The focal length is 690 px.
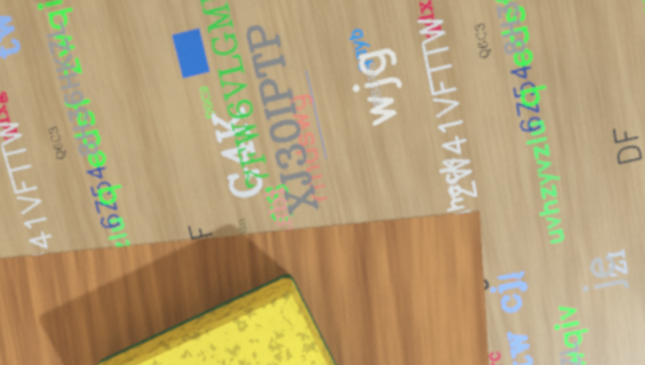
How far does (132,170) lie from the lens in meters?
0.300

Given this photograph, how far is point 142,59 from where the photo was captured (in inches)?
11.58

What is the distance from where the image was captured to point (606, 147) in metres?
0.304

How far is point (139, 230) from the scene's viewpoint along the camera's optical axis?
304 mm

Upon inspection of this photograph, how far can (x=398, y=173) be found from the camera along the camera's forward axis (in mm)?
303

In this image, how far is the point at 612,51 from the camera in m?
0.299

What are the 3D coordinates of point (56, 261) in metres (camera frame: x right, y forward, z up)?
(-0.119, 0.304, -0.035)

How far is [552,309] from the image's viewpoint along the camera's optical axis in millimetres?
313

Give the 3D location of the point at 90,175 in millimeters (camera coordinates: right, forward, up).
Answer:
(-102, 300, 3)

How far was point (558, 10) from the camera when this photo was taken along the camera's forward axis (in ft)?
0.971

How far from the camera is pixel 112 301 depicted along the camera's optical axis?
307 millimetres
